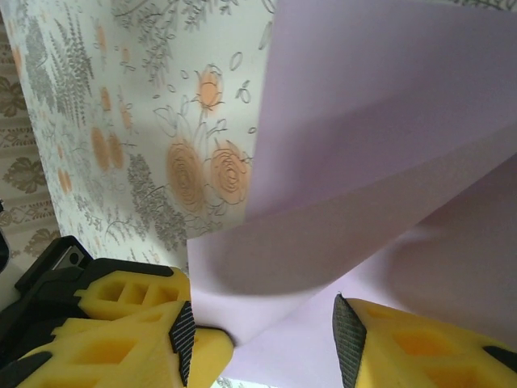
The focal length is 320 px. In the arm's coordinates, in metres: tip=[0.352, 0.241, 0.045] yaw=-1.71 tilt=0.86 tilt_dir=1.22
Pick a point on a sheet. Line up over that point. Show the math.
Sheet: at (363, 121)
Going straight down, the gripper lands at: (296, 295)
Error right in the image ≈ 0.011 m
Error up in the image ≈ 0.054 m
Image right, in the arm's axes = (cos(yaw), sin(yaw)) = (cos(-1.71), sin(-1.71)) = (-0.139, -0.990)
Image up, in the arm's axes = (-sin(yaw), cos(yaw)) = (0.990, -0.139)
Move = error right × image right + error up × image up = 0.011 × (-0.139, -0.990) + 0.054 × (0.990, -0.139) = (0.052, -0.018) m
Target = tip + move = (0.352, 0.241) + (0.052, -0.018) = (0.404, 0.223) m
Distance to move = √(0.052² + (-0.018)²) = 0.055 m
Already lined up (within 0.02 m)? 0.055 ≥ 0.02, so no
